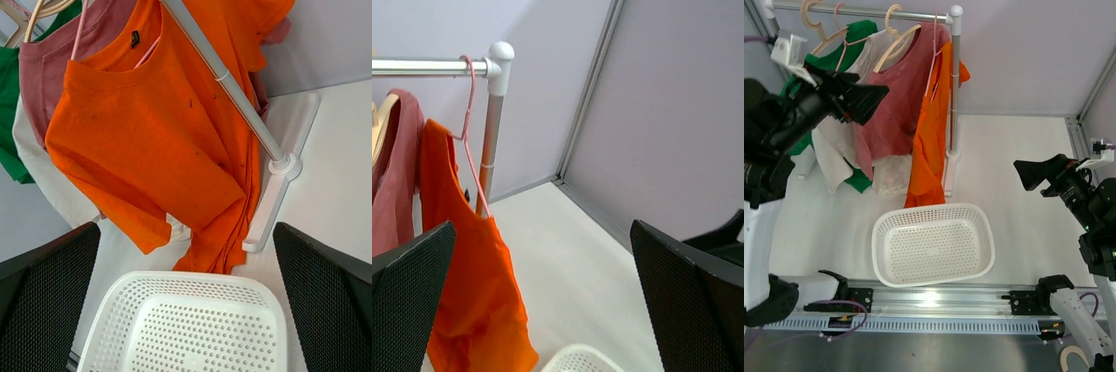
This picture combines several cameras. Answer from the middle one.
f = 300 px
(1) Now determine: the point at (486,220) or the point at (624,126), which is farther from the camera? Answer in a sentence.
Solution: The point at (624,126), it's more distant.
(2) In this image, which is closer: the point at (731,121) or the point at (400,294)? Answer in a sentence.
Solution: It's the point at (400,294).
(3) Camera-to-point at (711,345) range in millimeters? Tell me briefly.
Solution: Depth: 78mm.
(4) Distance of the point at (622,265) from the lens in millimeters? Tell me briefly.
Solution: Approximately 908mm.
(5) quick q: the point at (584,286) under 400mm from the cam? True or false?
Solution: False
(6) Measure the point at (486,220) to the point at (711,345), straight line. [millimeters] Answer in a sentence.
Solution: I'd say 311mm.
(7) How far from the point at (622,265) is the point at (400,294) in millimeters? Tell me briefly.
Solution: Approximately 876mm.
